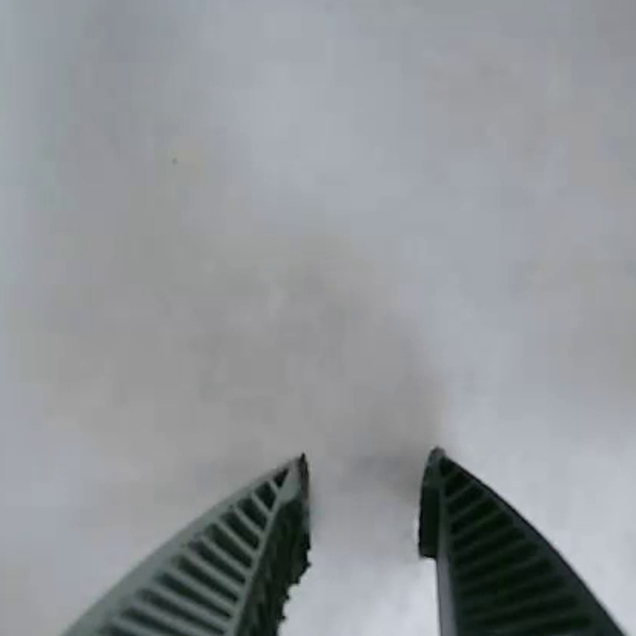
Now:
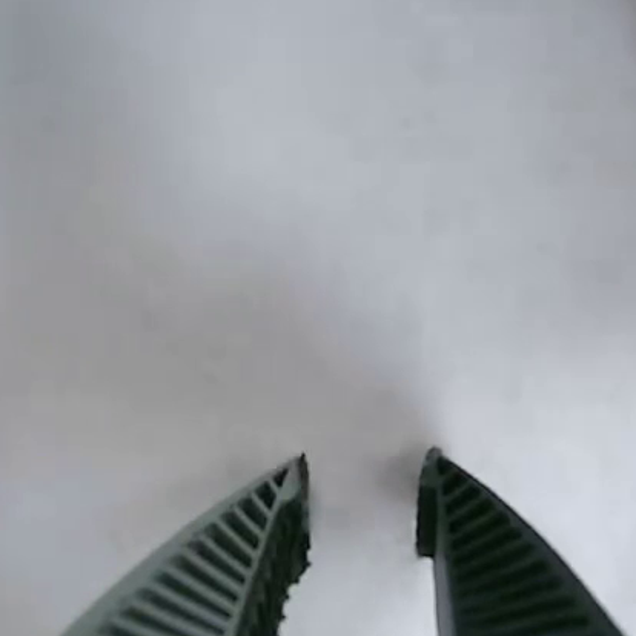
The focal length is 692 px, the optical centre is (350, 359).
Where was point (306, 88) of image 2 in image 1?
[400, 136]
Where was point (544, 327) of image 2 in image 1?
[593, 396]
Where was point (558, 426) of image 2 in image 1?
[593, 492]
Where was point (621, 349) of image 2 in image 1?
out of view
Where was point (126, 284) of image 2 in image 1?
[194, 294]
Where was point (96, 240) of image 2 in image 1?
[172, 247]
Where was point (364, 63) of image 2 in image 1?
[459, 122]
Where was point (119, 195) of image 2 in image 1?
[202, 208]
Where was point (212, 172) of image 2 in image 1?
[297, 200]
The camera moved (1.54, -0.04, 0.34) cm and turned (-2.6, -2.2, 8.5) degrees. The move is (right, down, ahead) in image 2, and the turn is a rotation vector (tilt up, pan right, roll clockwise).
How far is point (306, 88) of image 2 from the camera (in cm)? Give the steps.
Same point in image 1: (400, 136)
Lens distortion: small
Corrected for the turn = (400, 136) rotated by (2.6, 2.2, -8.5) degrees = (391, 93)
Shift in x = 391 - 306 = 85 px
Pixels from centre = 391 - 350 = 41 px
Depth = (focal length · move right - pixels from centre · move ahead) / shift = (692 · 1.54 - 41 · 0.34) / 85 = (1065.68 - 13.94) / 85 = 1051.74 / 85 = 12.4 cm
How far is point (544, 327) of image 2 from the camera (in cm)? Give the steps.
Same point in image 1: (593, 396)
Lens distortion: small
Corrected for the turn = (593, 396) rotated by (2.6, 2.2, -8.5) degrees = (624, 326)
Shift in x = 624 - 544 = 80 px
Pixels from centre = 624 - 350 = 274 px
Depth = (focal length · move right - pixels from centre · move ahead) / shift = (692 · 1.54 - 274 · 0.34) / 80 = (1065.68 - 93.16) / 80 = 972.52 / 80 = 12.2 cm
